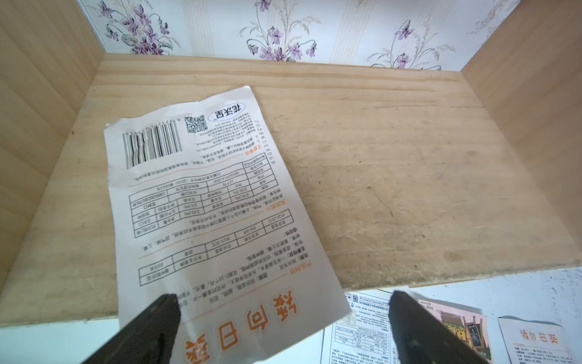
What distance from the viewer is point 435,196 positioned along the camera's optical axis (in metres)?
0.172

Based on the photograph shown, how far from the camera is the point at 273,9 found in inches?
11.91

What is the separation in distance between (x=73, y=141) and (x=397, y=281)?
0.759 feet

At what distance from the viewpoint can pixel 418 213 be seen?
16.2 centimetres

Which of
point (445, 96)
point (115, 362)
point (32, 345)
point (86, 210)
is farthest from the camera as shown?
point (32, 345)

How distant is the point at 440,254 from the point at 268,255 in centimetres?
11.5

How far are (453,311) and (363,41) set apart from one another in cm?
41.0

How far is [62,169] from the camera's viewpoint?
13.6 centimetres

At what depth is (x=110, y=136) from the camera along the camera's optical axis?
0.149 meters

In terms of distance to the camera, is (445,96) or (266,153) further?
(445,96)

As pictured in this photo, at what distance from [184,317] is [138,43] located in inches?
16.71

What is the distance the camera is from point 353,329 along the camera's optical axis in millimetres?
314

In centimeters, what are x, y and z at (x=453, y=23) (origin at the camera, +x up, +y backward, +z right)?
(20.2, -30.2, 22.1)

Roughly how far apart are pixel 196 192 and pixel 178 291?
0.176 feet

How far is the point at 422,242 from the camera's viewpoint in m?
0.152

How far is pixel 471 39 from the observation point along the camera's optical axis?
1.027ft

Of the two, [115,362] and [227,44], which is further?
[227,44]

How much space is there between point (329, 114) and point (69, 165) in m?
0.190

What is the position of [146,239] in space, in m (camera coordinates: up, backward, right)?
(-0.031, -0.124, -0.083)

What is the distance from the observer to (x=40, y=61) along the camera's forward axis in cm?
13.1

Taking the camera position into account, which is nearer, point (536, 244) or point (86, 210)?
point (86, 210)

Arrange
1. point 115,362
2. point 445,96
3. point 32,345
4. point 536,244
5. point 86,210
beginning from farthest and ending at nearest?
1. point 32,345
2. point 445,96
3. point 536,244
4. point 86,210
5. point 115,362

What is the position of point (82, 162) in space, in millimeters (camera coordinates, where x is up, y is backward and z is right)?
(12, -139, -137)
